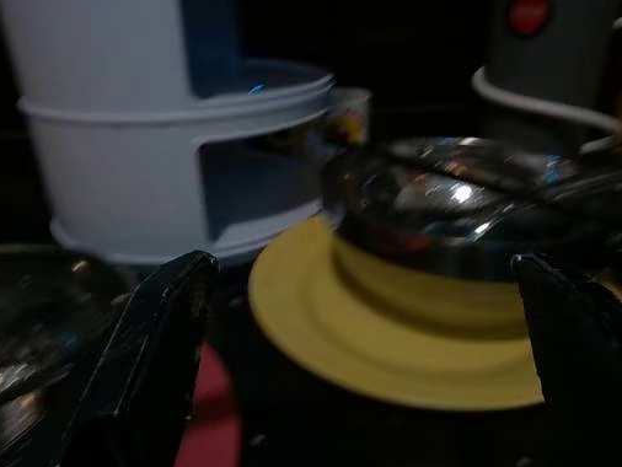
Point (167, 68) lies at a distance from the bowl seen at (457, 196) of about 0.195 metres.
The z-distance from the camera to the bowl seen at (457, 196) is 0.318 metres.
Relative to the camera, point (516, 176) sits at a depth of 0.314 metres.
Relative to the camera, point (237, 263) sits at a depth of 0.355 metres.
Relative to the camera, point (430, 295) sits at a depth of 0.246 metres.
Between point (139, 39) and point (287, 226), the distance is 0.159 metres.
